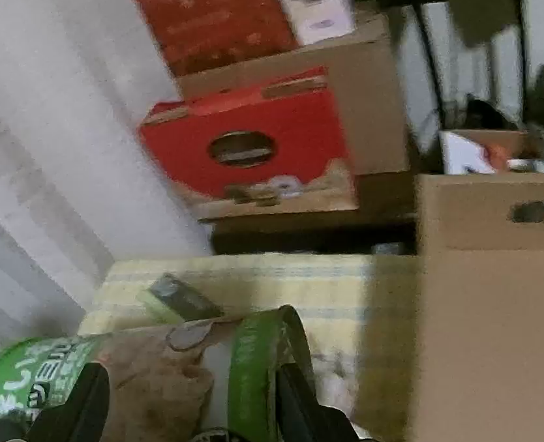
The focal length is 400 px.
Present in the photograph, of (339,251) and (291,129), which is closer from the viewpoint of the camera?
(291,129)

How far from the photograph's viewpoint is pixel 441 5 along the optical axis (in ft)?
2.593

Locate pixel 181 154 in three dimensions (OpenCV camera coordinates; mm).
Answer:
(-150, -113, 661)

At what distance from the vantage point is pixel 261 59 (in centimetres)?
60.9

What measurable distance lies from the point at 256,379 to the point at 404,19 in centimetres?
94.8

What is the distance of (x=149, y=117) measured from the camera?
65.7 cm

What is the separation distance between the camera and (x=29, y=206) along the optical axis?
39.7cm

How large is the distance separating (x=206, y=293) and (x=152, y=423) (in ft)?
1.040

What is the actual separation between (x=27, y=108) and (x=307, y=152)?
1.326 feet

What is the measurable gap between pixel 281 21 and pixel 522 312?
0.517 metres

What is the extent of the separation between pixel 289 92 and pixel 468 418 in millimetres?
461

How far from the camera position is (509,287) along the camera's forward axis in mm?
319

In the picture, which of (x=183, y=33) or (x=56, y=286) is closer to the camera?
(x=56, y=286)

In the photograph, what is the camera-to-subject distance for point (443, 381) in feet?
0.928

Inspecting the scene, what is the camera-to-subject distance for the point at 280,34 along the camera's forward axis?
59.3 centimetres

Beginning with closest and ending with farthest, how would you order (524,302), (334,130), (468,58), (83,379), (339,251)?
(83,379) < (524,302) < (334,130) < (339,251) < (468,58)

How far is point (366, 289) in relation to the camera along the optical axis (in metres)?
0.367

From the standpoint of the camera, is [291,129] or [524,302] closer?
[524,302]

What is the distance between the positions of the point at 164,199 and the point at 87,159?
5.57 inches

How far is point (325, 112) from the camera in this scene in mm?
563

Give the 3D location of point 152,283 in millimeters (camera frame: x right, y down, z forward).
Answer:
(-131, 69, 425)

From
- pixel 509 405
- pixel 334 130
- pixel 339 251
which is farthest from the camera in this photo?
pixel 339 251

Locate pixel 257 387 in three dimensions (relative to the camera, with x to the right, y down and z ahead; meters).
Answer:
(-0.003, 0.047, 0.108)
